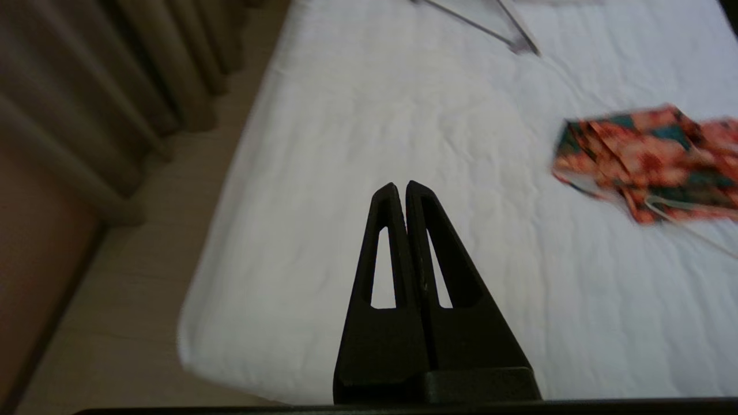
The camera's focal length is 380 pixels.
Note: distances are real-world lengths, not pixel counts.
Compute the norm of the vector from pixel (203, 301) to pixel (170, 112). 115.5 cm
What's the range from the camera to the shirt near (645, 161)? 68.7 cm
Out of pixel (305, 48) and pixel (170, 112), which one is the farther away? Pixel (170, 112)
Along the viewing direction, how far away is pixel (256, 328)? 58.7 cm
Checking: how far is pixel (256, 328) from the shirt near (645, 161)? 75.4 cm
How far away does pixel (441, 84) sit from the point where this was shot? 87.5 cm
